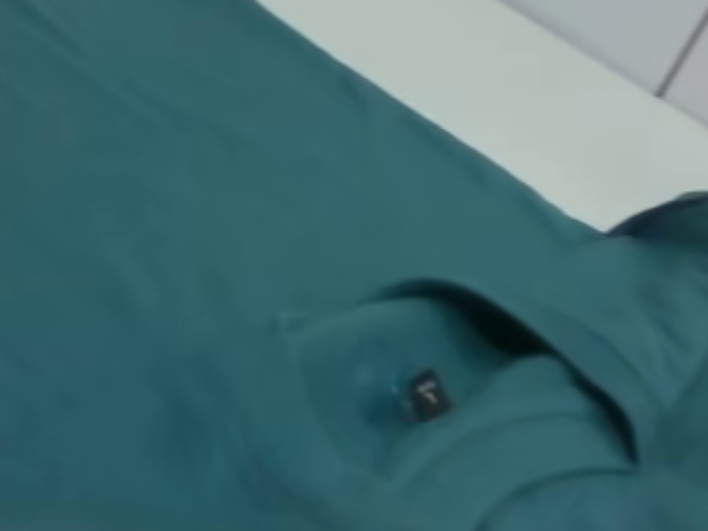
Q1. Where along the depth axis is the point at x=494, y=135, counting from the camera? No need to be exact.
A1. Around 75 cm

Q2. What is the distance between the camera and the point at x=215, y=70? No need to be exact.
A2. Around 63 cm

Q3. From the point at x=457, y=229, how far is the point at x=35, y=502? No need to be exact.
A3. Around 30 cm

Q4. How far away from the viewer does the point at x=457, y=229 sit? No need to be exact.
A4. Around 59 cm

